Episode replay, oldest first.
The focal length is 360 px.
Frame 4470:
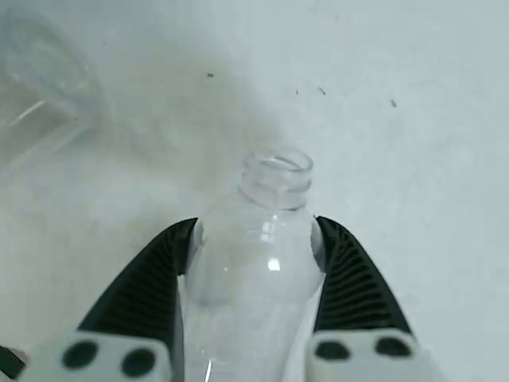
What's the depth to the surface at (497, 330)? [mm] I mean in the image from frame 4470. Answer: 186
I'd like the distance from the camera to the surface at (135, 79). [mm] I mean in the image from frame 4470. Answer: 131
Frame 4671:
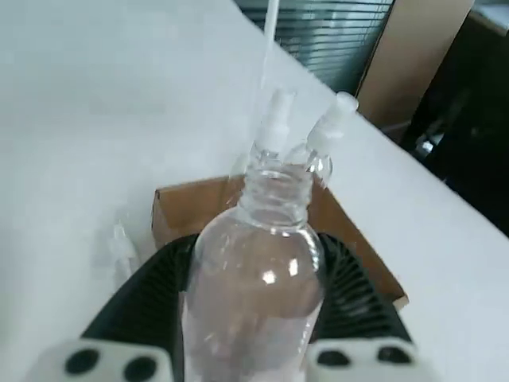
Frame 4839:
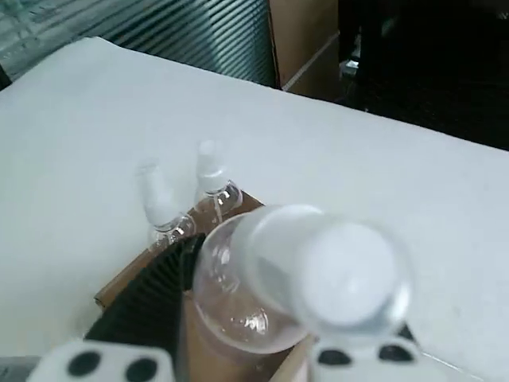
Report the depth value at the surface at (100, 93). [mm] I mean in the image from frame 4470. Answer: 133
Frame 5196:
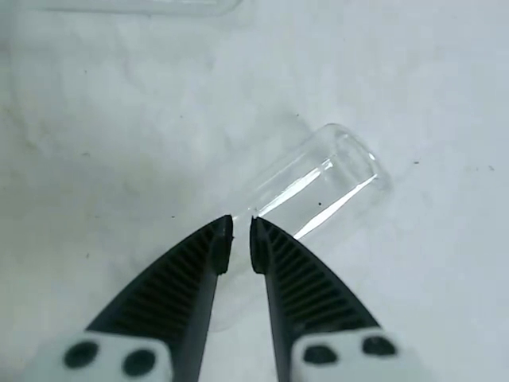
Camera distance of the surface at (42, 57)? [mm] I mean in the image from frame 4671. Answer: 475
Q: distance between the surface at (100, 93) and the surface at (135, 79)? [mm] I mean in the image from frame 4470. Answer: 14
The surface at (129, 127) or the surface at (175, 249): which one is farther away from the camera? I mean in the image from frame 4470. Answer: surface at (129, 127)
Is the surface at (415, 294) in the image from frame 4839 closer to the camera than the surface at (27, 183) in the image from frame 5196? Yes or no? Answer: No.
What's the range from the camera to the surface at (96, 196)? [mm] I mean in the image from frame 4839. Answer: 436
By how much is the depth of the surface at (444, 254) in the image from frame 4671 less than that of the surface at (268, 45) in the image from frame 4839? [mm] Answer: 698
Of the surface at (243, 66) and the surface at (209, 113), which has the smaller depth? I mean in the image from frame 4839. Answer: surface at (209, 113)
